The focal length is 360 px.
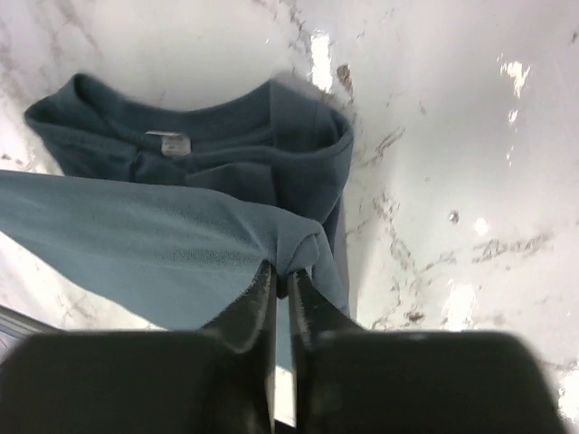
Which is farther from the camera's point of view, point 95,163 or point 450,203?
point 95,163

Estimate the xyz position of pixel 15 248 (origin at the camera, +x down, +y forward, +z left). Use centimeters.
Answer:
(4.0, 46.2, 36.0)

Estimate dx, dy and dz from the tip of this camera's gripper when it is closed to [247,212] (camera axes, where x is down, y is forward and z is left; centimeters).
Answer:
(-2.4, 1.8, 1.7)

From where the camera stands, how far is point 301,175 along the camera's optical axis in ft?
0.661

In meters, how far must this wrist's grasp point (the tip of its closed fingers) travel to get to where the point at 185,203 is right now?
0.069

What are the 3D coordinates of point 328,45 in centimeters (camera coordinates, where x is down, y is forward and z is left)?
(-8.5, 17.3, -2.0)

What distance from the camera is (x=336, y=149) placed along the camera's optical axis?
0.188 m

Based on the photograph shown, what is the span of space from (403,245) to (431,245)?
0.66 inches

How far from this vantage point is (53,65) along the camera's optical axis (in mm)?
257

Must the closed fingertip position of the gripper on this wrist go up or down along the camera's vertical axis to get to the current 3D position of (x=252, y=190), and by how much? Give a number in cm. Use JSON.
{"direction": "up", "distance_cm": 3.8}

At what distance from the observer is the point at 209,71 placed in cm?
20.8

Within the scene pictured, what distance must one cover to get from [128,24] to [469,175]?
0.705ft

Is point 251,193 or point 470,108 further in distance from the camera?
point 251,193

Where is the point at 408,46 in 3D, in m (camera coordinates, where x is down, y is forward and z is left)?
(-0.078, 0.159, -0.055)

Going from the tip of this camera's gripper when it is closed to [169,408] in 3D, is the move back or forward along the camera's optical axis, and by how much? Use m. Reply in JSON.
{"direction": "back", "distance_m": 0.114}

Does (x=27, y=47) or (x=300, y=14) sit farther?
(x=27, y=47)

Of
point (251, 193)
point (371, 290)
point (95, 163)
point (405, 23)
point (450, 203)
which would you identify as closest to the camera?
point (405, 23)

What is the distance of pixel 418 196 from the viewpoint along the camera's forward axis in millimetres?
195

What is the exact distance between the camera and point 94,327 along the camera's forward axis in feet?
1.625

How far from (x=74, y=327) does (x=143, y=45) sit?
1.562ft

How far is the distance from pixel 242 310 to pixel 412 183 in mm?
136

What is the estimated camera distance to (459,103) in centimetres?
16.3

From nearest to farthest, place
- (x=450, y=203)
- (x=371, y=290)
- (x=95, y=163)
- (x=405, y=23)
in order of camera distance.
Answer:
(x=405, y=23) → (x=450, y=203) → (x=371, y=290) → (x=95, y=163)

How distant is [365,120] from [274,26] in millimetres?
66

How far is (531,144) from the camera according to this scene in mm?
159

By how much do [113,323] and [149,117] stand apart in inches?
13.05

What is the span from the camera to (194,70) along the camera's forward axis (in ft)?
0.692
